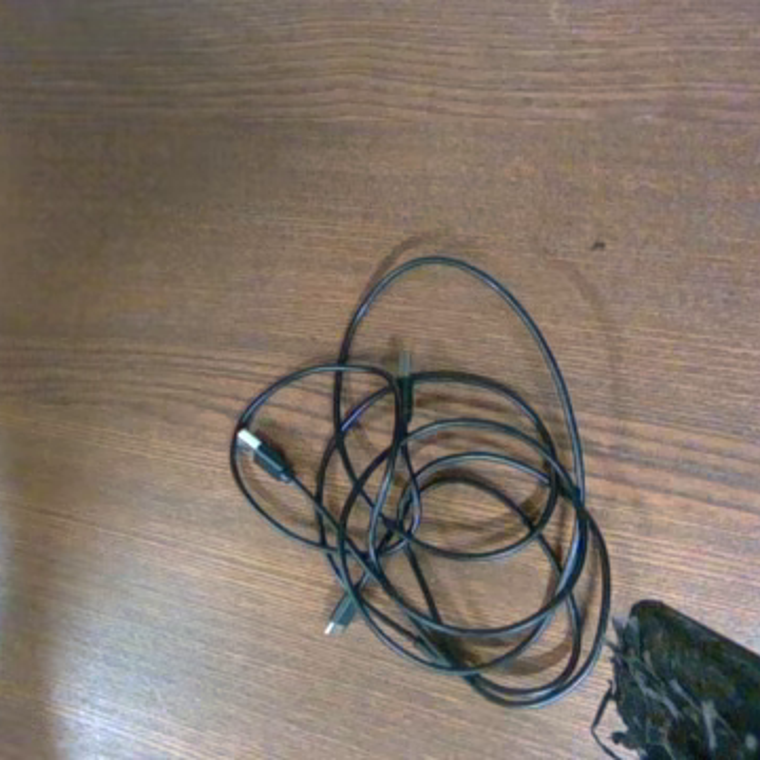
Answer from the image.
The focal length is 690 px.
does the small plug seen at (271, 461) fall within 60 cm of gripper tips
Yes
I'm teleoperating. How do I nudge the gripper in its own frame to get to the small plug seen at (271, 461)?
Left by 1.4 cm, down by 10.7 cm, forward by 22.0 cm
